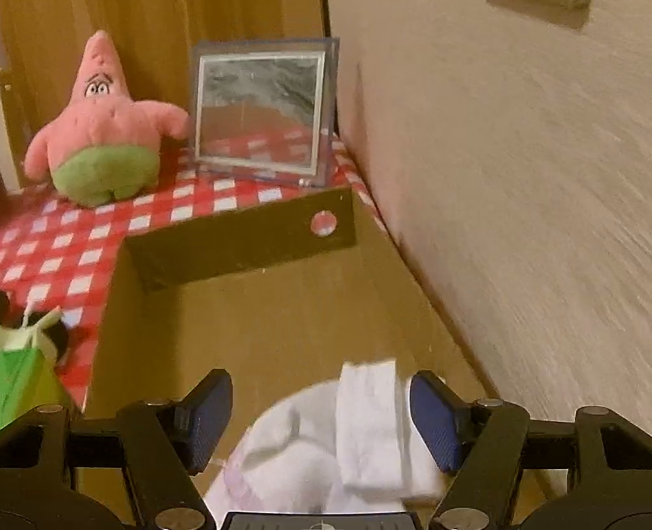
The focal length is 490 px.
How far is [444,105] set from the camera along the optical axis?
28.8 cm

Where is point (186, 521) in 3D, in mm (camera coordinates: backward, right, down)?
(-60, -20, 37)

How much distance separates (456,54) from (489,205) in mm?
88

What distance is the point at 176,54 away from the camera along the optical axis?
25.87 inches

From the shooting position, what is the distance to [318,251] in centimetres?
45.8

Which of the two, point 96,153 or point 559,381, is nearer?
point 559,381

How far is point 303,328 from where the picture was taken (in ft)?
1.248

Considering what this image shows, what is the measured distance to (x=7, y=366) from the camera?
0.845ft

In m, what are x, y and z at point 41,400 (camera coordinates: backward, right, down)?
(-0.262, -0.181, 0.086)

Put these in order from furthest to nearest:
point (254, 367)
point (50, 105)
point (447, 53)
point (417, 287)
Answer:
1. point (50, 105)
2. point (254, 367)
3. point (417, 287)
4. point (447, 53)

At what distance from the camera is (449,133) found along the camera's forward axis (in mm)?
290

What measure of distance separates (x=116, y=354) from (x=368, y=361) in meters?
0.181

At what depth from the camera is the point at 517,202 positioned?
21.6 cm

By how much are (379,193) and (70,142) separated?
0.400m

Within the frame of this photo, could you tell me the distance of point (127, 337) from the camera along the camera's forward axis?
13.68 inches

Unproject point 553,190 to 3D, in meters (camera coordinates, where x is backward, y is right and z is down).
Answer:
(-0.181, 0.093, -0.030)

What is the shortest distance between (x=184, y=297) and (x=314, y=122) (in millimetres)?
249

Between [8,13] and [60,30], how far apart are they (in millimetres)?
101

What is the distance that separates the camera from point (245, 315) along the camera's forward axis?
0.399m

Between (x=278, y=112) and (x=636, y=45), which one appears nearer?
(x=636, y=45)

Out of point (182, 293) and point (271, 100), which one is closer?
point (182, 293)

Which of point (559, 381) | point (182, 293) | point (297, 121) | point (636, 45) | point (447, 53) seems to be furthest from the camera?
point (297, 121)

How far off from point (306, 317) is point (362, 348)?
5.8cm
